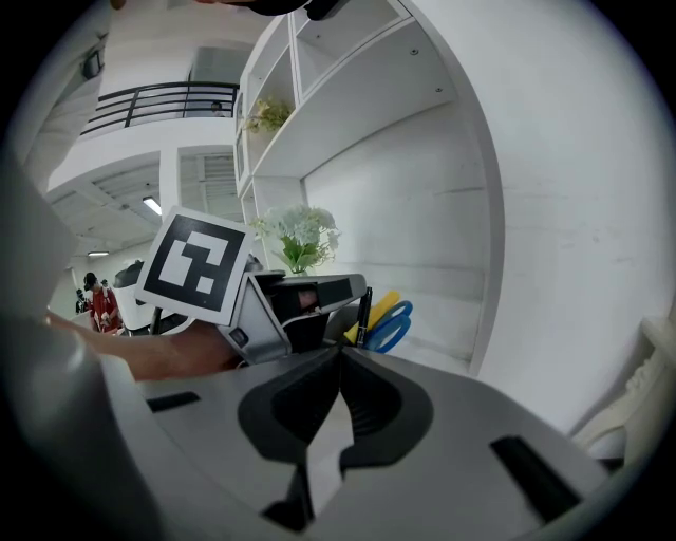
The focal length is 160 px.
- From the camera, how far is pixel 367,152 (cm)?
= 44.7
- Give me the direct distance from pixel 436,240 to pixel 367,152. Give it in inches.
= 13.9
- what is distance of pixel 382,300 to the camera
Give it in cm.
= 21.1
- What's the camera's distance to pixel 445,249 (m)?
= 0.368
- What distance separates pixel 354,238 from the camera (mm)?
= 585
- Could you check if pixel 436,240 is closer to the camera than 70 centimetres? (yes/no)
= Yes
